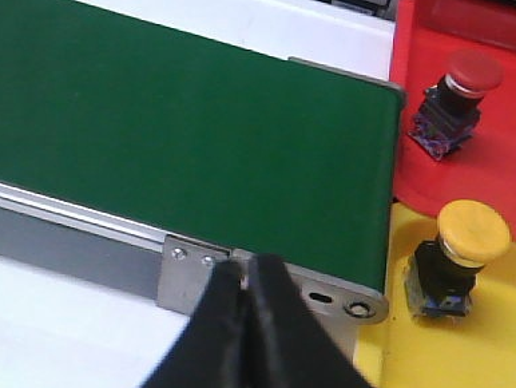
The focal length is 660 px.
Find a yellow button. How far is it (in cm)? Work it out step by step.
Location: (472, 229)
Edge pixels: (453, 201), (493, 258)
Size in the image = √((493 − 453)² + (258 − 201)²) = 70 px
True size ≈ 3.5 cm
Depth = focal length × true size ÷ size in the image = 660 × 3.5 ÷ 70 = 33.0 cm
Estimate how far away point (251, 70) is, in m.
0.41
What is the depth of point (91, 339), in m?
0.35
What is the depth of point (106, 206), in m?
0.33
